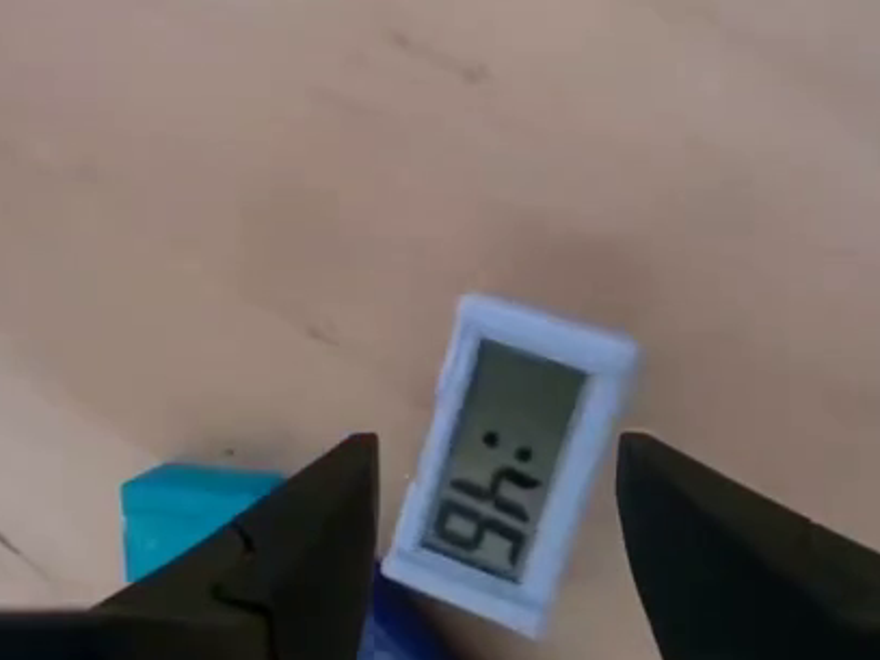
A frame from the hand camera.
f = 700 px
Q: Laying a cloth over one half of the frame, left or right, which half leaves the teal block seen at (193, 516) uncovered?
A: right
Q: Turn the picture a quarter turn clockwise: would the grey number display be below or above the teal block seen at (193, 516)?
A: below
